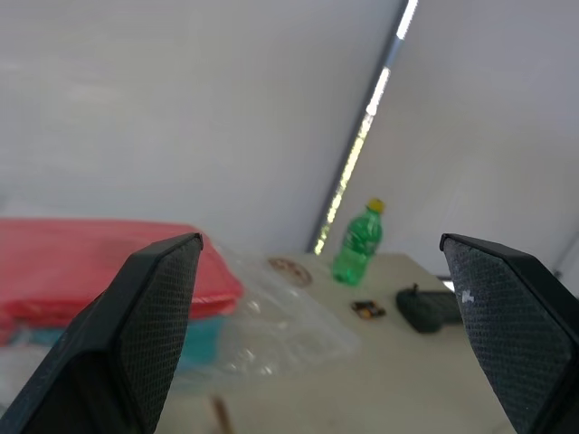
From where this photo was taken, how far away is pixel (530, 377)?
Pixel (530, 377) sits about 67 millimetres away.
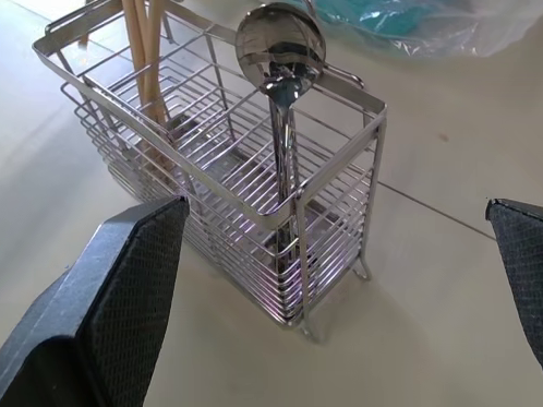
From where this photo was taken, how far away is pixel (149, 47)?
Pixel (149, 47) sits about 293 millimetres away.
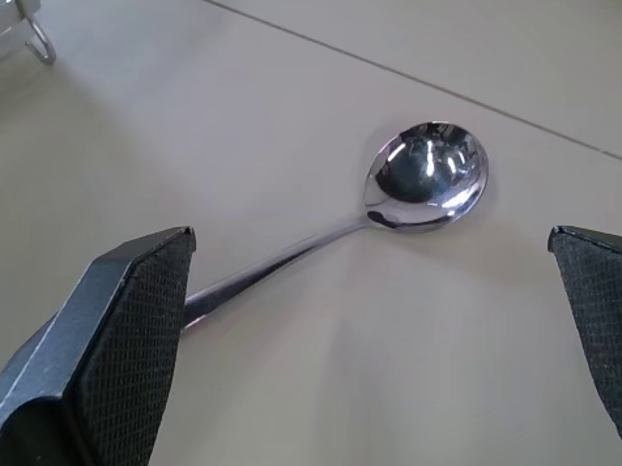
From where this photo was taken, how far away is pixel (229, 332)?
Pixel (229, 332) sits about 168 millimetres away.
